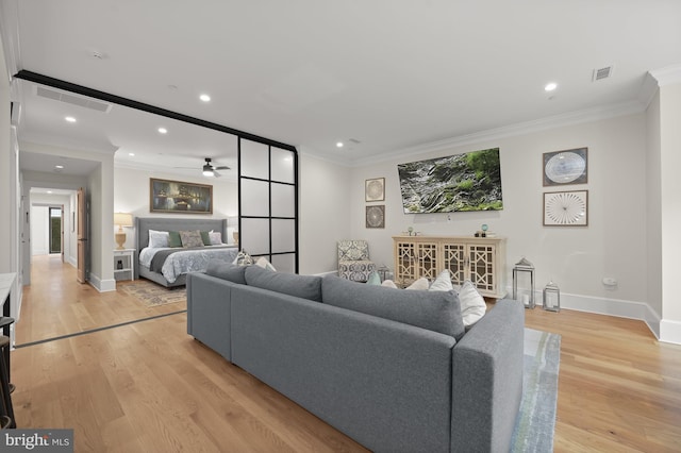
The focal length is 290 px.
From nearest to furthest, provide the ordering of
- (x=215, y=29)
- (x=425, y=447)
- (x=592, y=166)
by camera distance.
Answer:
(x=425, y=447)
(x=215, y=29)
(x=592, y=166)

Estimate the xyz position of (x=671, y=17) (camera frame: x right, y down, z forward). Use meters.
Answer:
(2.35, -1.48, 2.09)

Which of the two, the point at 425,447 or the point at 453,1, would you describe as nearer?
the point at 425,447

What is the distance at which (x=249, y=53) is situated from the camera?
8.19 feet

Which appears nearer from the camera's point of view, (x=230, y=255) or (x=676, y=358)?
(x=676, y=358)

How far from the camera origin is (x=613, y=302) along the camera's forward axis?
3.62m

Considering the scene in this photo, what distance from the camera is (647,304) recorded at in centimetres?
336

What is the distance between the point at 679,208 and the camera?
9.07 ft

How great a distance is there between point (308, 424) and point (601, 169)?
4410mm

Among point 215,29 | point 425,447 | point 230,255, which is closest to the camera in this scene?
point 425,447

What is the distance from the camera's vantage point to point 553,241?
4.03 meters

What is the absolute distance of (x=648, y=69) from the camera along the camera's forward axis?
277 cm

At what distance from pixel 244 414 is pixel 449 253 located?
12.1ft

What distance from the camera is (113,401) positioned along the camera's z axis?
190 centimetres

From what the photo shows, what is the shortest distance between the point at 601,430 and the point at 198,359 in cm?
279

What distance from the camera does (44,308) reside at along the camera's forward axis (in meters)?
4.00

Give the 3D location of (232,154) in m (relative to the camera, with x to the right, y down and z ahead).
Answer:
(-2.08, -1.39, 5.69)

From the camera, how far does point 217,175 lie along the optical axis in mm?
6355

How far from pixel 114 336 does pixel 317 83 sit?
3.33 metres

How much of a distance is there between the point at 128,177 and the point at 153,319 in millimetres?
4437

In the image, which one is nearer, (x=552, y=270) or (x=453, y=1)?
(x=453, y=1)

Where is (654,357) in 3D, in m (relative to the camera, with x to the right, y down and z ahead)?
(2.66, 1.11, 2.49)

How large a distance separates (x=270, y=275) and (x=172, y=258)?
3944 millimetres
